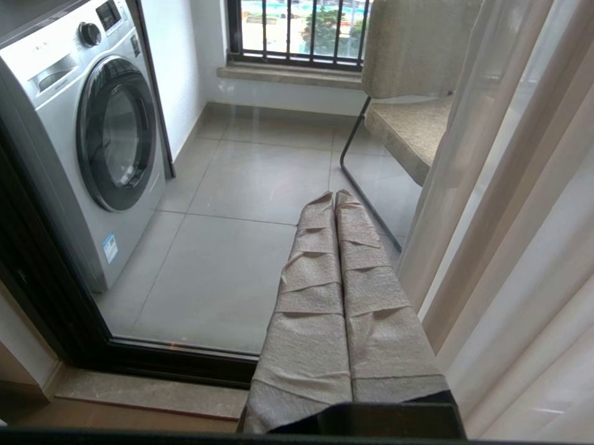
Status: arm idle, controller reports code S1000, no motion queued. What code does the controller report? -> S1000
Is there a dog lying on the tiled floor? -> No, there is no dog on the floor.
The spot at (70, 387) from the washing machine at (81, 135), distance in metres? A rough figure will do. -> 0.7 m.
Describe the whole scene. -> The view looks past a dark door frame into a small room with grey floor tiles and a front-loading washing machine on the left. A chair with a beige seat and a dark metal frame stands on the right, near sheer curtains, and a window with dark bars is at the back. The gripper's two fabric-wrapped fingers point into the scene from the bottom.
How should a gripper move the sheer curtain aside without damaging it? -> Pinch it gently and slide it slowly sideways.
